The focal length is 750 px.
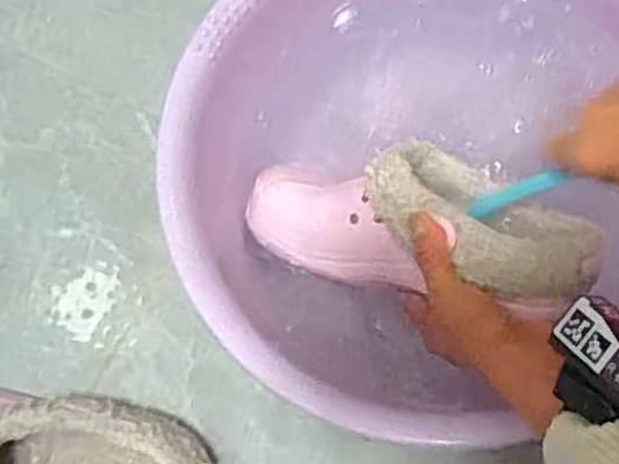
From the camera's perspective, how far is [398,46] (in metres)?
0.557

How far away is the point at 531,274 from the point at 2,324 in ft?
1.318

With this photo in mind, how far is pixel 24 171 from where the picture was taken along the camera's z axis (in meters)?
0.639

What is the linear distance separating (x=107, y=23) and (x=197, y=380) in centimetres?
31.3

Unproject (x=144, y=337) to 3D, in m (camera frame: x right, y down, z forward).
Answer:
(-0.120, 0.080, 0.592)

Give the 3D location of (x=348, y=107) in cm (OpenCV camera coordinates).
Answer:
(3.2, -9.3, 56.0)

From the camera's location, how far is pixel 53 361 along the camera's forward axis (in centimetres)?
59.2

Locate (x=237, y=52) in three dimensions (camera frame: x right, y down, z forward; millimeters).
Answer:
(-46, -122, 526)

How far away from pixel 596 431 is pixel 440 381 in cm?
15.6

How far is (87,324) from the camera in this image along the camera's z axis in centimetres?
59.8

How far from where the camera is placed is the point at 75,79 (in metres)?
0.657

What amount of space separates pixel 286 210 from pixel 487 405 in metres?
0.183

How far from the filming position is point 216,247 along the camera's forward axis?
51.9 centimetres

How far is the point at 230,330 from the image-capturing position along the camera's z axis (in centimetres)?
44.8

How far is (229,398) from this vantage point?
573 mm

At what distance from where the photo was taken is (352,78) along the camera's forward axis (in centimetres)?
55.7
